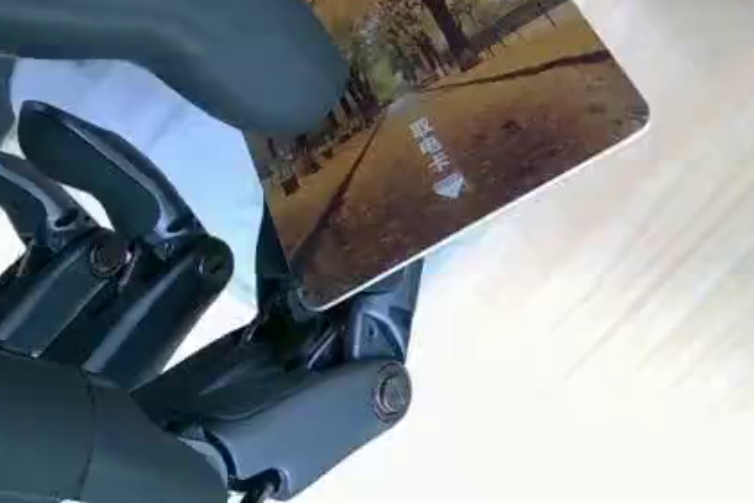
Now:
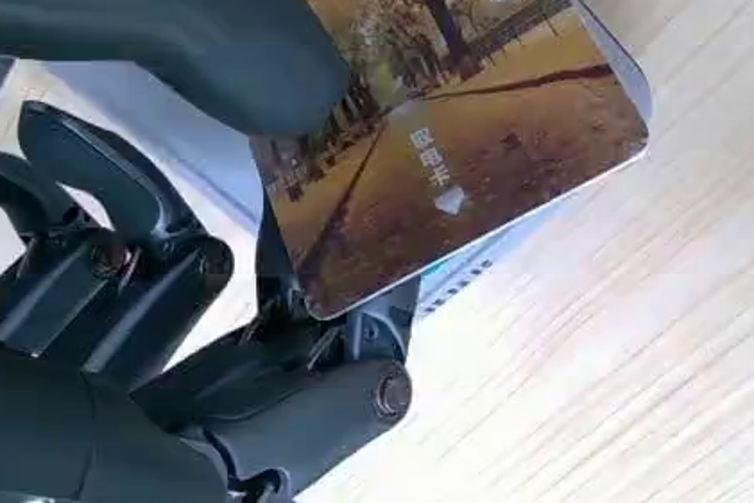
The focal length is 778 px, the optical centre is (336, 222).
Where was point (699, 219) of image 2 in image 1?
[559, 250]
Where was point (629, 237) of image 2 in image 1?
[509, 267]
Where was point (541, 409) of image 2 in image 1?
[447, 416]
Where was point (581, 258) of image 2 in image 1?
[473, 287]
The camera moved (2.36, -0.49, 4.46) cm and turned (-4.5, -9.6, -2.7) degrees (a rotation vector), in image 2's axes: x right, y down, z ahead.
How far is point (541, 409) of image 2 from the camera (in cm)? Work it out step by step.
Match in image 1: (447, 416)
Lens distortion: small
Corrected for the turn = (447, 416) rotated by (4.5, 9.6, 2.7) degrees = (573, 366)
Parallax in y = 366 − 409 = -43 px
Pixels from centre = 366 − 222 = 144 px
Depth = (focal length × move down − pixels from centre × move ahead) ÷ parallax = (778 × (-0.49) − 144 × 4.46) ÷ (-43) = (-381.22 − 642.24) ÷ (-43) = -1023.46 ÷ (-43) = 23.8 cm
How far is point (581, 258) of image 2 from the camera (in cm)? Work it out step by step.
Match in image 1: (473, 287)
Lens distortion: small
Corrected for the turn = (473, 287) rotated by (4.5, 9.6, 2.7) degrees = (610, 237)
Parallax in x = 610 − 581 = 29 px
Pixels from centre = 610 − 336 = 274 px
Depth = (focal length × move right − pixels from centre × move ahead) ÷ parallax = (778 × 2.36 − 274 × 4.46) ÷ 29 = (1836.08 − 1222.04) ÷ 29 = 614.04 ÷ 29 = 21.2 cm
